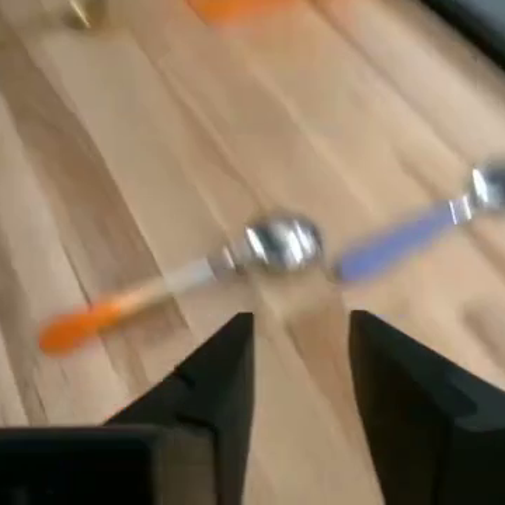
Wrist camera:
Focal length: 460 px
For the fingers to line up with the orange-handled spoon at (180,284), the hand should shift 2.2 inches to the left.
The lateral shift required before the jaws line up with the purple-handled spoon at (435,219) is 4.0 inches to the right.
Measured along the approach axis, the fingertips are short of the purple-handled spoon at (435,219) by 7.2 inches.
